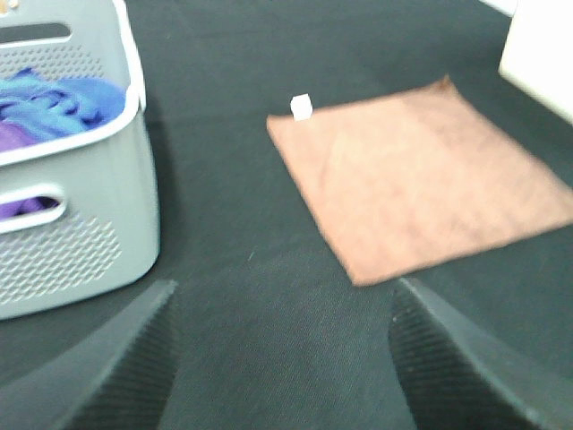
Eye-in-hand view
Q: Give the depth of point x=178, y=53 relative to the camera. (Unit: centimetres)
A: ~86.0 centimetres
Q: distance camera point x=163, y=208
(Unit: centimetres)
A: ~54.8 centimetres
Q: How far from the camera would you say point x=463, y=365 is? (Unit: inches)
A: ~3.1 inches
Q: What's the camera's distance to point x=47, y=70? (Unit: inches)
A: ~24.9 inches
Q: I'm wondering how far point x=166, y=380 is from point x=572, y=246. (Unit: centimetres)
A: ~55.9 centimetres
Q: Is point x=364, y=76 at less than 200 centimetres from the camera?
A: yes
